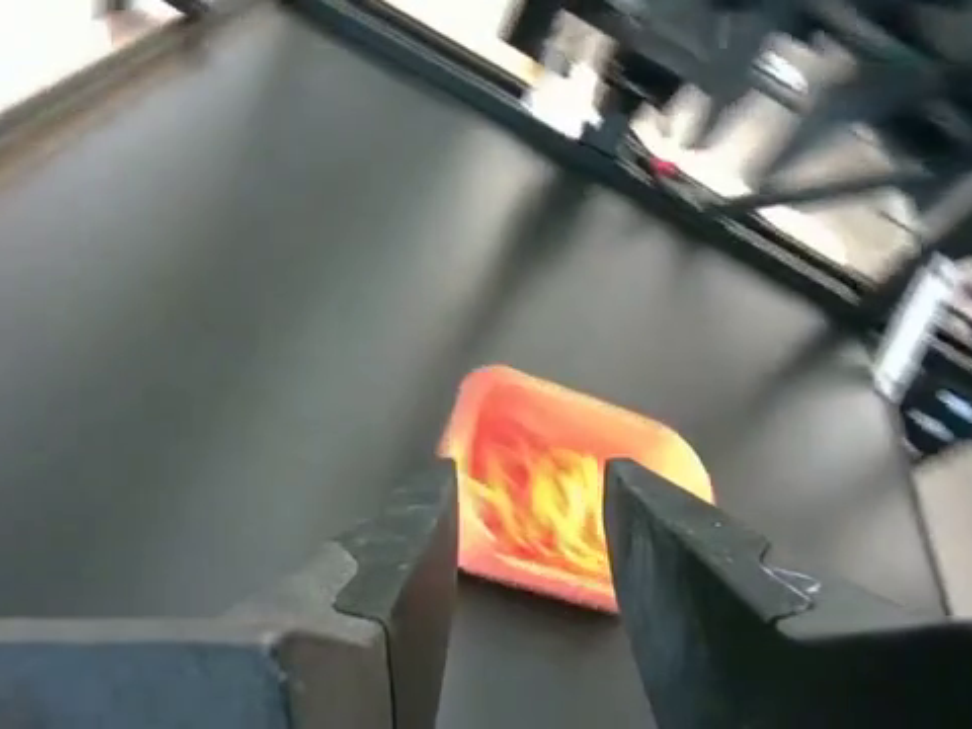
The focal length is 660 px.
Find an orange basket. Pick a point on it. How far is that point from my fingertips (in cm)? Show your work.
Where the fingertips would meet: at (534, 486), depth ≈ 11.0 cm
Orange basket: at (533, 438), depth ≈ 39.6 cm
Ahead = object depth - fingertip depth = 39.6 - 11.0 = 28.6 cm
Right of the fingertips ≈ 2.6 cm
Down from the fingertips ≈ 2.1 cm
Straight-line distance = √(ahead² + right² + down²) = √(28.6² + 2.6² + 2.1²) = 28.8 cm
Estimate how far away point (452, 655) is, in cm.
32.1
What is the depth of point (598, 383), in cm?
48.4
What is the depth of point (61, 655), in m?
0.035
